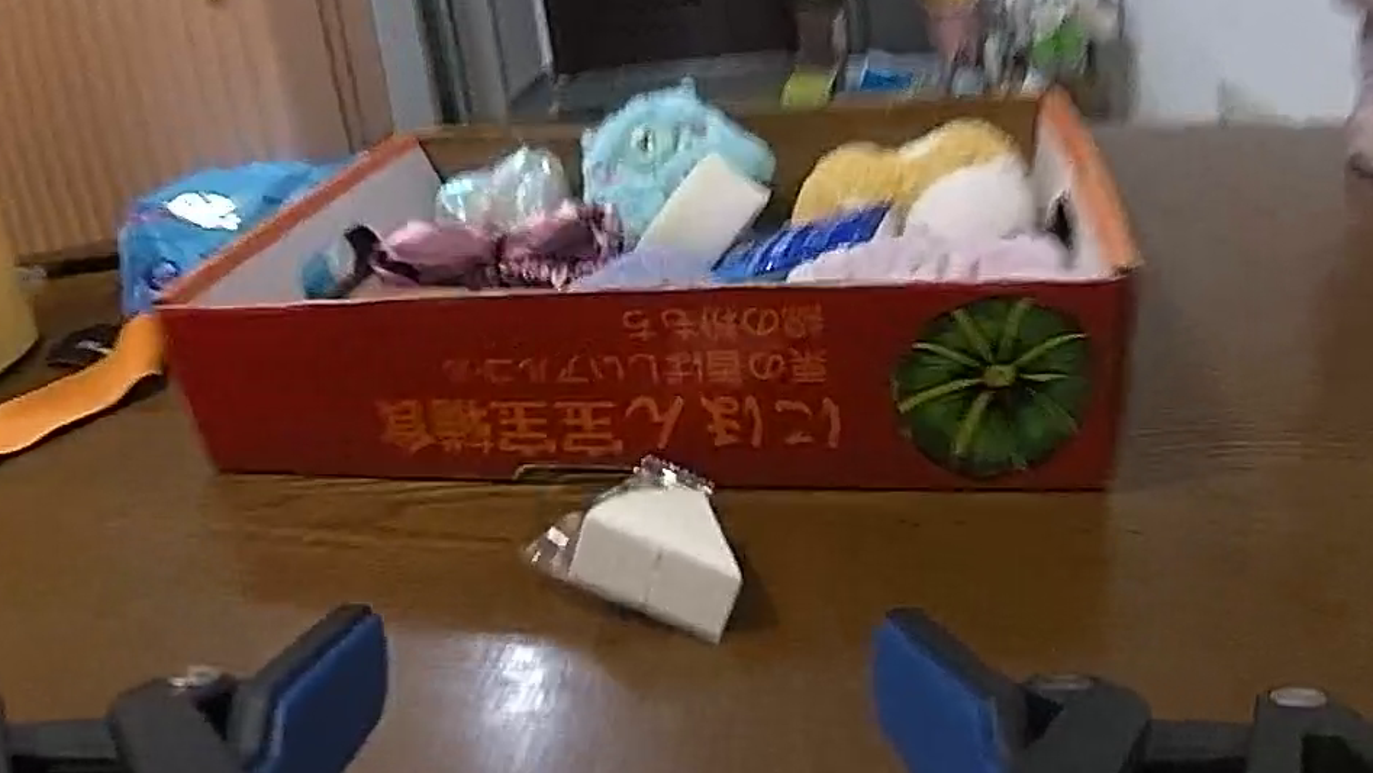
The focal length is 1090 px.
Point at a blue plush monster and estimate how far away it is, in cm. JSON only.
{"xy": [647, 147], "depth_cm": 49.1}
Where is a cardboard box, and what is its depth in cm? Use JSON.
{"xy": [816, 389], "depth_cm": 31.1}
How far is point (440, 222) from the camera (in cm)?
46.9
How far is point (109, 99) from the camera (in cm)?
62.6
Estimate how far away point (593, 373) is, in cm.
32.7
